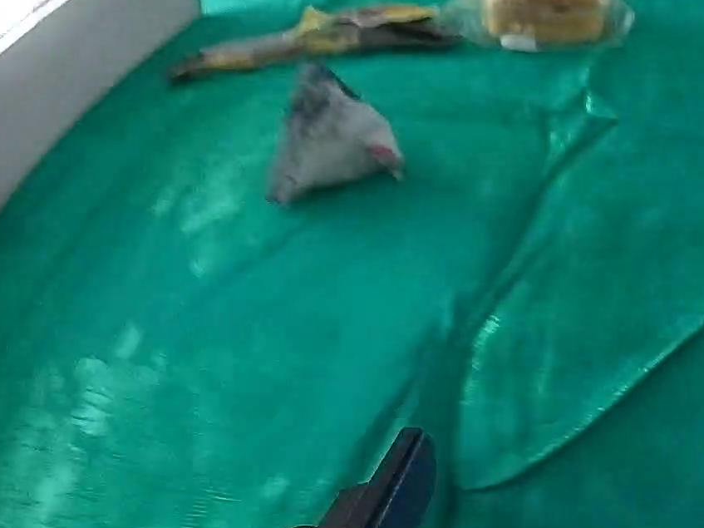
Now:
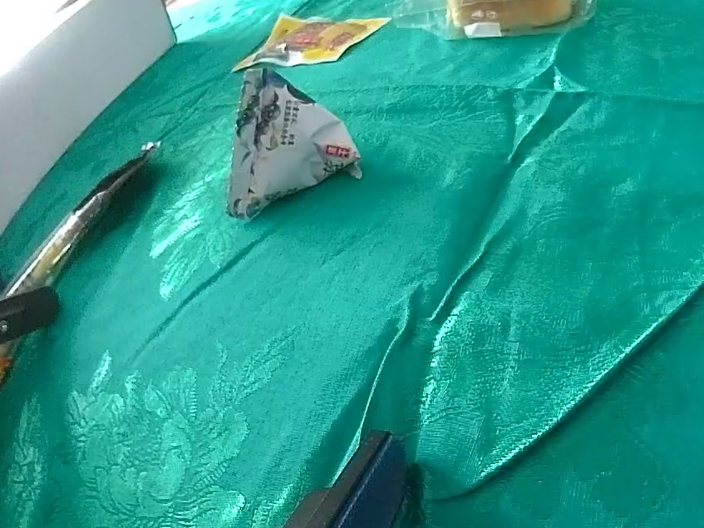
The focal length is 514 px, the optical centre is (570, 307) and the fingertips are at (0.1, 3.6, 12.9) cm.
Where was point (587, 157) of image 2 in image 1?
[616, 181]
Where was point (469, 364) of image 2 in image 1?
[507, 367]
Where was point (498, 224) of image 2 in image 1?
[534, 238]
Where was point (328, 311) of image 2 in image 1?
[370, 306]
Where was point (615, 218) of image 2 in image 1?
[641, 243]
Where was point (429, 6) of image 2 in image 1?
[467, 13]
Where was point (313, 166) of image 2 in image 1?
[356, 163]
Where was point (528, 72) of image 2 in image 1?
[561, 91]
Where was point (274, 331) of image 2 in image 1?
[315, 320]
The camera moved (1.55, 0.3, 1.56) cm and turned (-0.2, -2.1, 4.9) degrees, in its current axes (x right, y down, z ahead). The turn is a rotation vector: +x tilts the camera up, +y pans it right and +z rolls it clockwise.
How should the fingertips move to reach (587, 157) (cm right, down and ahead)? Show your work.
Same point in image 1: (616, 181)
Lens distortion: small
With the camera's turn undone = (616, 181) rotated by (0.2, 2.1, -4.9) degrees = (624, 174)
Shift in x = 624 - 587 = 37 px
Pixels from centre = 624 - 570 = 54 px
Depth = (focal length · move right - pixels from centre · move ahead) / shift = (514 · 1.55 - 54 · 1.56) / 37 = (796.7 - 84.24) / 37 = 712.46 / 37 = 19.3 cm
Right of the camera ≈ 0.7 cm
Down from the camera ≈ -5.8 cm
Offset = (right, down, depth) - fingertips = (0.7, -5.8, 19.3) - (0.1, 3.6, 12.9) = (0.6, -9.4, 6.4) cm
Is that point where the fingertips would close? no
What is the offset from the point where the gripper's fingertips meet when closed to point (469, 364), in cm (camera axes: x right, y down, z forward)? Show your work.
Same point in image 1: (507, 367)
Lens distortion: small
With the camera's turn undone = (507, 367) rotated by (0.2, 2.1, -4.9) degrees = (531, 369)
Shift in x = 531 - 469 = 62 px
Pixels from centre = 531 - 570 = -39 px
Depth = (focal length · move right - pixels from centre · move ahead) / shift = (514 · 1.55 - (-39) · 1.56) / 62 = (796.7 - (-60.84)) / 62 = 857.54 / 62 = 13.8 cm
Right of the camera = (x - centre x) · depth / focal length = (469 - 570) · 13.8 / 514 = -2.7 cm
Down from the camera = (y - centre y) · depth / focal length = (364 - 307) · 13.8 / 514 = 1.5 cm
Offset = (right, down, depth) - fingertips = (-2.7, 1.5, 13.8) - (0.1, 3.6, 12.9) = (-2.8, -2.1, 0.9) cm
Is that point where the fingertips would close? maybe
